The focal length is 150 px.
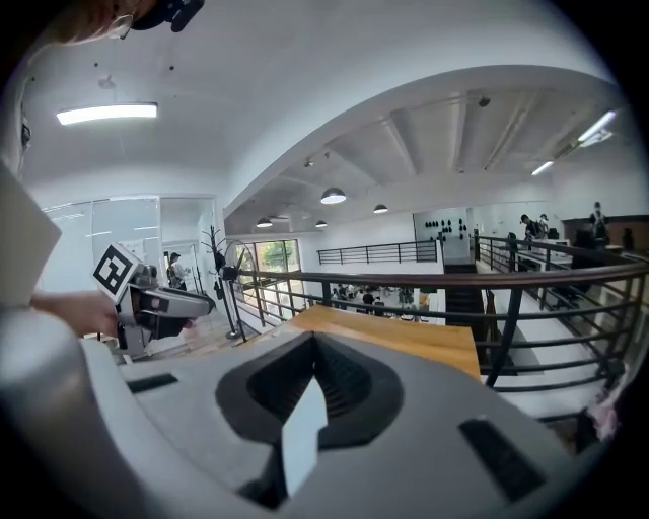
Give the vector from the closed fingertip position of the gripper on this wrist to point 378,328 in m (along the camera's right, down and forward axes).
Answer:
(0.330, 0.312, 0.624)

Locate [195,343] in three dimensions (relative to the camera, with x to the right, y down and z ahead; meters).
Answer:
(-1.967, 1.360, 1.909)

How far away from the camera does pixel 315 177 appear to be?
185.87 inches

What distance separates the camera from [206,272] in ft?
10.337

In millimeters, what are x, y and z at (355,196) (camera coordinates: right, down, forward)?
(1687, -2774, 6351)

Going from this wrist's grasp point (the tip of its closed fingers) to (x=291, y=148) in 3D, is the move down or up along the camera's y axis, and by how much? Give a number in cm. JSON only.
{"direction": "up", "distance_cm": 107.5}

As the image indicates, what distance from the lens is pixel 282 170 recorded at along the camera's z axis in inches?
63.11

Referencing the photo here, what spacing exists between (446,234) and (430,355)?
753.1 cm

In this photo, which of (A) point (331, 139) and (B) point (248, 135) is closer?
(A) point (331, 139)

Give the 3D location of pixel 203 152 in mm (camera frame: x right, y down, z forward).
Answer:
(-2103, -1979, 2107)

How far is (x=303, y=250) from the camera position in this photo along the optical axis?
8119mm

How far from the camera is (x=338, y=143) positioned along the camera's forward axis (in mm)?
3105

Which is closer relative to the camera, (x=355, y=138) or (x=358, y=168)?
(x=355, y=138)

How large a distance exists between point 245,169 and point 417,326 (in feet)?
8.183

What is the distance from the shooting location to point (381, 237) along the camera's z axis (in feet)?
21.429

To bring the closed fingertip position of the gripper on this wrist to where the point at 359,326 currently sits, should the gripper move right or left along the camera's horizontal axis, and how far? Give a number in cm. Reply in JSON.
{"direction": "right", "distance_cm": 23.9}

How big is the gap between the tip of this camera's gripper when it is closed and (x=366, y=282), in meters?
0.962

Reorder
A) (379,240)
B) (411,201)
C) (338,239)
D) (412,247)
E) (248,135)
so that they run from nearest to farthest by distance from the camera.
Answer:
(248,135) → (411,201) → (412,247) → (379,240) → (338,239)

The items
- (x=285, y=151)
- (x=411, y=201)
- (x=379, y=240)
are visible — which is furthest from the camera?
(x=379, y=240)

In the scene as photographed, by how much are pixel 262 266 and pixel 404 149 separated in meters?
7.173

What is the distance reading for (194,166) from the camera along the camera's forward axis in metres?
2.030

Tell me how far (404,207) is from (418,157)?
212.5cm

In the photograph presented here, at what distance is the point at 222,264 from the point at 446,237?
8069mm

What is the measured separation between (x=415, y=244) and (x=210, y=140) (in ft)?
23.902

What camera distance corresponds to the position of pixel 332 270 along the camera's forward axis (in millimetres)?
8163

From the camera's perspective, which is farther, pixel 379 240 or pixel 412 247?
pixel 379 240

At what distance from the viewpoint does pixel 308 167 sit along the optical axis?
13.275 ft
